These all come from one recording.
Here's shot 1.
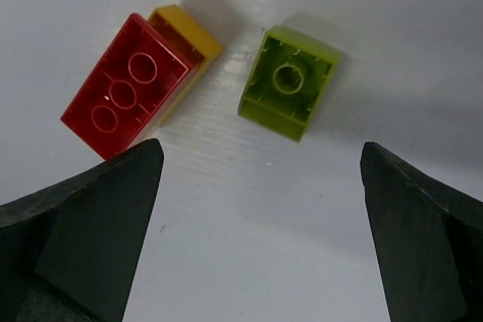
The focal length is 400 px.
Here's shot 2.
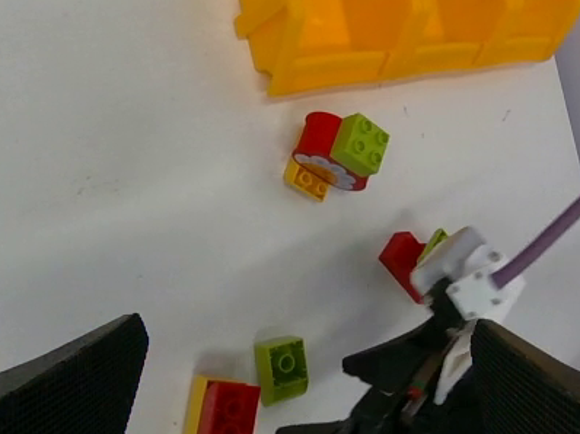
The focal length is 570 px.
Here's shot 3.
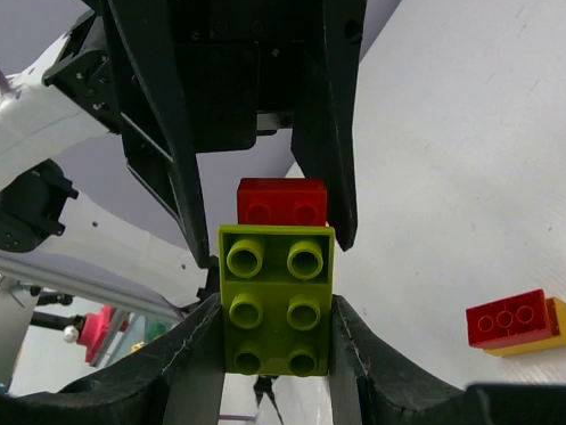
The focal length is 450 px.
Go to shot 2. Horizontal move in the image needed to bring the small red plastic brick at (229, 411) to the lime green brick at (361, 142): right.
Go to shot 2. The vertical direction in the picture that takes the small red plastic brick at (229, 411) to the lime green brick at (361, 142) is up.
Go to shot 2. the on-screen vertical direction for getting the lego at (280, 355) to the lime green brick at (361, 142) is up
